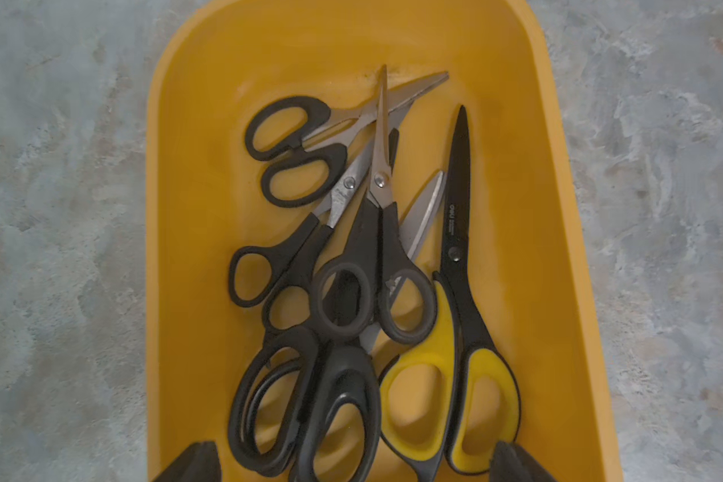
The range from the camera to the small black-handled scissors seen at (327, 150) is 0.208 m.
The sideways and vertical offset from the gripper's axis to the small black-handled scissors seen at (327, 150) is 0.019 m left and 0.031 m up.
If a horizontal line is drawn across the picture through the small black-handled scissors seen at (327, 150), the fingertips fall below it.
